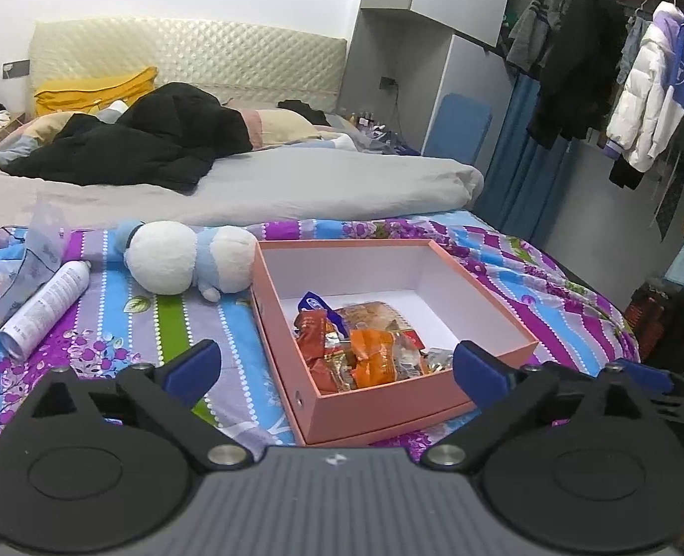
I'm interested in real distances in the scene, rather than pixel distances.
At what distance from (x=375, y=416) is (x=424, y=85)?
86.00 inches

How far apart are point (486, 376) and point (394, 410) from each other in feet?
1.054

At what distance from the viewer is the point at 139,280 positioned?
0.549 meters

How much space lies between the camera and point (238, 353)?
52.3 centimetres

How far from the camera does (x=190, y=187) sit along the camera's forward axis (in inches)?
32.68

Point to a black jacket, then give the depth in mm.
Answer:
[154,144], 819 mm

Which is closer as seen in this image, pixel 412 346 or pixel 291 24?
pixel 412 346

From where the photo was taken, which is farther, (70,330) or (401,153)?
(401,153)

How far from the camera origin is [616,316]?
2.740 feet

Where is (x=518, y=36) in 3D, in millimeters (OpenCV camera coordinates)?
(854, -1143, 1360)

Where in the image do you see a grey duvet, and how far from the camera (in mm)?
[289, 189], 913 mm

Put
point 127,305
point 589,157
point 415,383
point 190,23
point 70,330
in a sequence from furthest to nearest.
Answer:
point 589,157 → point 190,23 → point 127,305 → point 70,330 → point 415,383

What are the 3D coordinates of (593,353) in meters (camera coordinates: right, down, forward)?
(0.561, 0.177, 0.682)

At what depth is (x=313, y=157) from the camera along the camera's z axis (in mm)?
1141

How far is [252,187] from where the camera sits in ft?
2.950

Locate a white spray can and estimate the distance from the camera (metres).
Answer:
(44, 311), 0.426 metres

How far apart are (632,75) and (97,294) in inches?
70.49

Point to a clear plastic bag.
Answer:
[40,242]

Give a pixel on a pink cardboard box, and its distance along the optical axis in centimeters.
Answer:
(378, 413), 39.8 centimeters

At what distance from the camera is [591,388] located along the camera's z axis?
0.080m

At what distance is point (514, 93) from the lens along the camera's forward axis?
2256mm

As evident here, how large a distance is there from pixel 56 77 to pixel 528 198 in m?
3.054
